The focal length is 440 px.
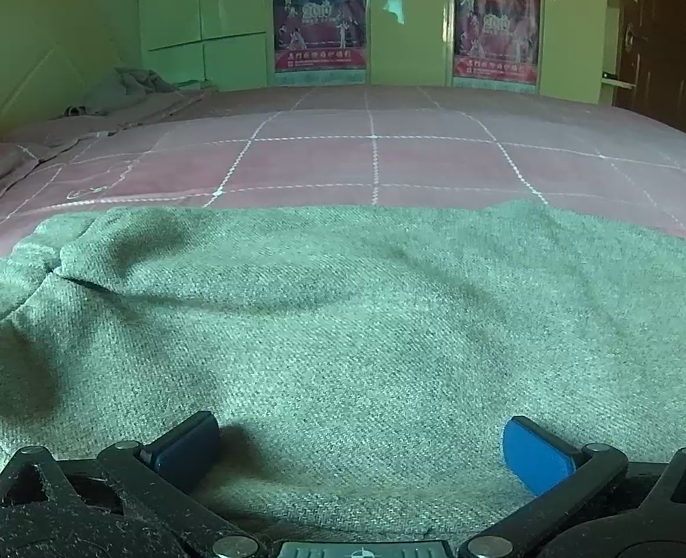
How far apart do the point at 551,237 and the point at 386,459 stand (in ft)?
0.626

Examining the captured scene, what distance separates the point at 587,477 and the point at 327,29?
190.5cm

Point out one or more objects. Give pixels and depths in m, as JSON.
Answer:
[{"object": "brown door", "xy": [667, 18], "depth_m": 1.844}, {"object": "pink checked bedspread", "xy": [375, 154], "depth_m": 0.470}]

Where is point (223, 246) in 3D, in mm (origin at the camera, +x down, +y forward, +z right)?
(-19, 237, -65)

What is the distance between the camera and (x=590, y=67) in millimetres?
1660

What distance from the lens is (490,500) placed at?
107 mm

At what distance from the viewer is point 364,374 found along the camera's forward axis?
159mm

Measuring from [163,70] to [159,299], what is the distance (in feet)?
6.304

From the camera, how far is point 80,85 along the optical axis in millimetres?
1174

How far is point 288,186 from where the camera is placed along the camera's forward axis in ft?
1.310

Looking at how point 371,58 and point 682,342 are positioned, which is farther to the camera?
point 371,58

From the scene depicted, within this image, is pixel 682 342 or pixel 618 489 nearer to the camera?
pixel 618 489

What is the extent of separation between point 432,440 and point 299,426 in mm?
43

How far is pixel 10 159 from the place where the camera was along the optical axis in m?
0.567

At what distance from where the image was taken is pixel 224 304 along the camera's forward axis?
19.7 cm

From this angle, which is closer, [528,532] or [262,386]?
[528,532]

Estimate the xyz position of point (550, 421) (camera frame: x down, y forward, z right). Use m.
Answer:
(0.048, 0.135, 0.071)

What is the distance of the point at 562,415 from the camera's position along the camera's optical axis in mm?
137
